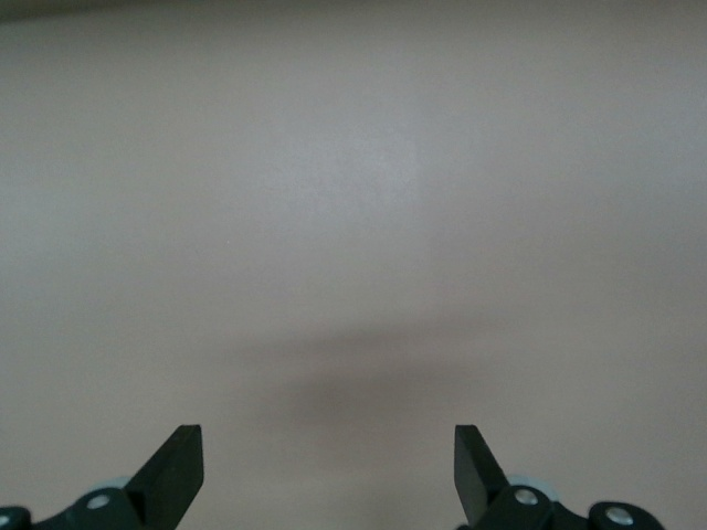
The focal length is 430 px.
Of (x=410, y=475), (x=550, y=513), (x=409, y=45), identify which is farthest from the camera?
(x=410, y=475)

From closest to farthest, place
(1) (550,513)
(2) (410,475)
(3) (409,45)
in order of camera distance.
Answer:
(1) (550,513), (3) (409,45), (2) (410,475)

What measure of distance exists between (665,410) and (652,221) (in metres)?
0.272

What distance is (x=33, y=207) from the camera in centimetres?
58.2

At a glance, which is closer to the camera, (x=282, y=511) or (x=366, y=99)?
(x=366, y=99)

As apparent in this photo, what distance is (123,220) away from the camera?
584 millimetres

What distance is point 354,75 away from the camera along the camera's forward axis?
56.4 centimetres

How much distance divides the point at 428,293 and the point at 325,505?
34.7 cm

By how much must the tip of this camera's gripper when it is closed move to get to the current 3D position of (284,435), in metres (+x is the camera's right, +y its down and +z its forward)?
(-0.094, 0.176, 0.450)

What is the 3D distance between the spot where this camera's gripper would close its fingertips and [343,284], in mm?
430

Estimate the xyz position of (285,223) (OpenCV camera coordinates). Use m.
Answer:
(-0.097, -0.063, 0.584)

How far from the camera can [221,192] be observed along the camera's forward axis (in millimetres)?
580

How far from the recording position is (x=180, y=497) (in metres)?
0.133

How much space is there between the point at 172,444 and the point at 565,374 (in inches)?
23.48

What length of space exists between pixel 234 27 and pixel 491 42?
338mm

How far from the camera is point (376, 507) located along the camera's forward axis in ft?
2.050

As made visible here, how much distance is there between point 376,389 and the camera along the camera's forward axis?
60.7cm

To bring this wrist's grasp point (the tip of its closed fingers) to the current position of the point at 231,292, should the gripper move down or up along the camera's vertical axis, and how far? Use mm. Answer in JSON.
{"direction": "up", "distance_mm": 31}

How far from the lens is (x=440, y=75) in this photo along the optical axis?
0.564 m

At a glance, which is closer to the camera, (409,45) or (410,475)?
(409,45)

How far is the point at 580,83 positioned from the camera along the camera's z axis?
565 millimetres

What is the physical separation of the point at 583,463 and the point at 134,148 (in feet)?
2.537

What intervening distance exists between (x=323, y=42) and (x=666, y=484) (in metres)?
0.790

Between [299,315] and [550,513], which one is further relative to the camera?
[299,315]

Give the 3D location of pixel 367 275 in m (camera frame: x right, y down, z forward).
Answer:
(0.014, 0.008, 0.591)

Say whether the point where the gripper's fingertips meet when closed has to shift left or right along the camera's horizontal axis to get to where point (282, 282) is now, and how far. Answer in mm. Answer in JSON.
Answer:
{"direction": "left", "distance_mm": 93}

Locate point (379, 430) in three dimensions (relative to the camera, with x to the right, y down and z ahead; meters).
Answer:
(0.032, 0.230, 0.613)
